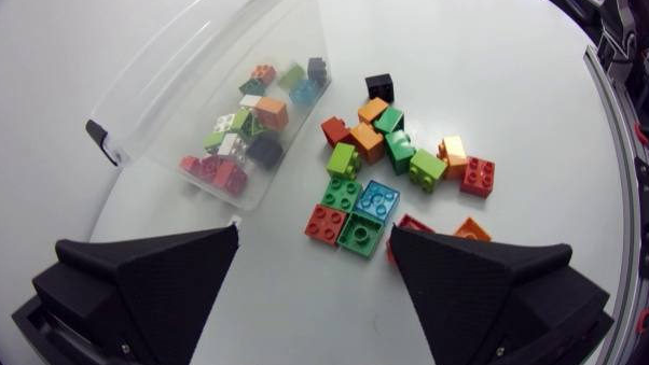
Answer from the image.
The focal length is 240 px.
### How far off is the spot at x=288, y=8 from whoever took this picture?
A. 0.11 m
B. 0.19 m
C. 0.33 m
B

### Find the distance between the spot at x=484, y=137 and the spot at x=124, y=115.
A. 0.12 m
B. 0.80 m
C. 0.22 m
D. 0.42 m
D

### How far back from the lens is the spot at x=244, y=303?
A. 0.44 m
B. 0.12 m
C. 0.22 m
C

